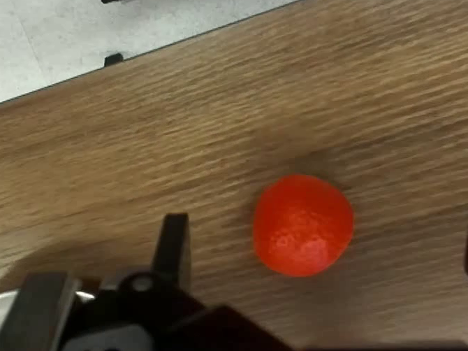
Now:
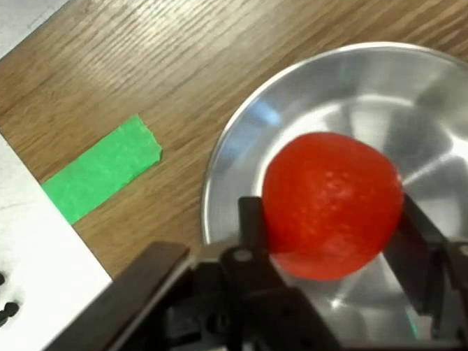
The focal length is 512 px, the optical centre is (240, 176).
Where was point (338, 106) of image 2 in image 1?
hidden
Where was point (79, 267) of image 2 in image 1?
out of view
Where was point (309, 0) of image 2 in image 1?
[69, 221]
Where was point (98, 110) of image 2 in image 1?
out of view
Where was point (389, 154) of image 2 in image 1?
out of view
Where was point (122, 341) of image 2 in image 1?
on the gripper
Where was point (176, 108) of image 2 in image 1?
out of view
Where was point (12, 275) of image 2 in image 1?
out of view
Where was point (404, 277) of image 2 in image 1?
on the gripper
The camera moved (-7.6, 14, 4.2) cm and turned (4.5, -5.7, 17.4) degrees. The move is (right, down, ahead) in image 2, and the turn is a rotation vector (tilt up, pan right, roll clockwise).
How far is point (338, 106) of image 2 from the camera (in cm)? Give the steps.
Same point in image 1: hidden, so can't triangulate
Depth ≈ 21.6 cm
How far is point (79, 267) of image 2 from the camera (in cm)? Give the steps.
Same point in image 1: out of view, so can't triangulate
Depth ≈ 102.4 cm
